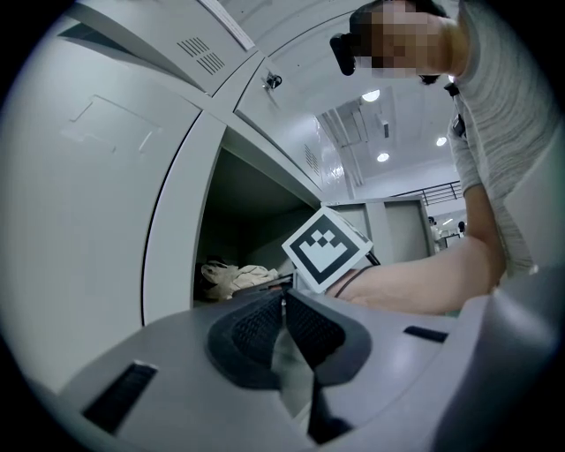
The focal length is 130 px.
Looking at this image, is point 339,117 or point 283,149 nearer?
point 283,149

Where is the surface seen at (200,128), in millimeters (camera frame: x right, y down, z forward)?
(-73, -87, 92)

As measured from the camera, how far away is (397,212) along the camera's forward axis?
24.2cm

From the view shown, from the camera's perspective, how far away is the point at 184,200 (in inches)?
3.12

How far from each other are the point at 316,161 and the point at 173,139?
32.2 cm

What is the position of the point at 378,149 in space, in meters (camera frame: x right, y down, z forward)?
(3.609, -2.888, 3.993)

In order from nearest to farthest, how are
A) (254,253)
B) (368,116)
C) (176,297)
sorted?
(176,297)
(254,253)
(368,116)

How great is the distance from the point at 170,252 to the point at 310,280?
12.0cm

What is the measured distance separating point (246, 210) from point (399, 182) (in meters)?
6.669

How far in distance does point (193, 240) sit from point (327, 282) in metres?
0.119

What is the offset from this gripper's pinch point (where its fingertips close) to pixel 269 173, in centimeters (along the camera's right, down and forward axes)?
(-2.8, -13.2, 8.1)

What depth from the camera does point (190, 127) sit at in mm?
84

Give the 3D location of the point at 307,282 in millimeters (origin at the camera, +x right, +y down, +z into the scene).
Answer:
(25, 57, 127)

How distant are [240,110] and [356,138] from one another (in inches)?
209.98

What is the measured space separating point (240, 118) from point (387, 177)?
6.813 meters

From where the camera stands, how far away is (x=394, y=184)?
4512mm

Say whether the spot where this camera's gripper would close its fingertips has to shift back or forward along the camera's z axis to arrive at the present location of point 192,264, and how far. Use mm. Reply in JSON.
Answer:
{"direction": "back", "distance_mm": 33}

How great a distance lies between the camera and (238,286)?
176 millimetres

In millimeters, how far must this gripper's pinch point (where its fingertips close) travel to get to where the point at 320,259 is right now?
42

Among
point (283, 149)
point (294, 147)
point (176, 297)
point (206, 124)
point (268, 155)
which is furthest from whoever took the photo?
point (294, 147)

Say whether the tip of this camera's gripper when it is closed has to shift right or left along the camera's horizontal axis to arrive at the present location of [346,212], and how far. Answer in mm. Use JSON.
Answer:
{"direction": "right", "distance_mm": 134}

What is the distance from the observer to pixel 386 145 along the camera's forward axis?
372.5cm

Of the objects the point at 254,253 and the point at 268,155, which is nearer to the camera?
the point at 268,155

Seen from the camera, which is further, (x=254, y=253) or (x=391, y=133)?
(x=391, y=133)

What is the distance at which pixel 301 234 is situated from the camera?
150mm

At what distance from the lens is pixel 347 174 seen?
16.180ft

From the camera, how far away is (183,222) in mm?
77
